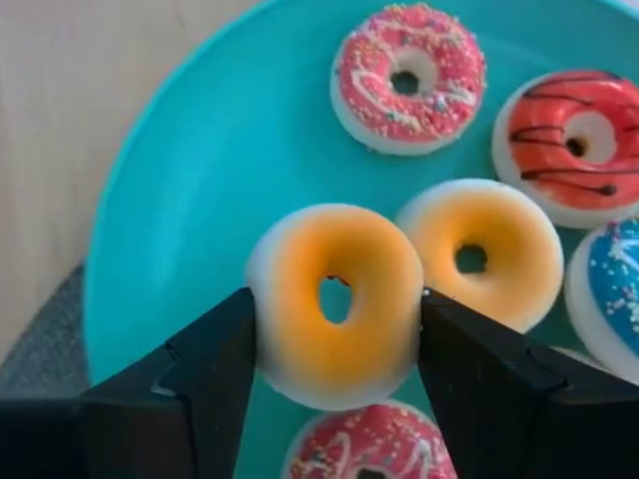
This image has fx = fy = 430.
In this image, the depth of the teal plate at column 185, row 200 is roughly 141 mm.
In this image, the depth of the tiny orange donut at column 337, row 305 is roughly 121 mm.
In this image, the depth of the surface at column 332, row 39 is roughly 146 mm.
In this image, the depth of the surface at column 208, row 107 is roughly 140 mm.
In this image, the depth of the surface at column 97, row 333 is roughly 117 mm.
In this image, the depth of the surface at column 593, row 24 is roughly 138 mm.
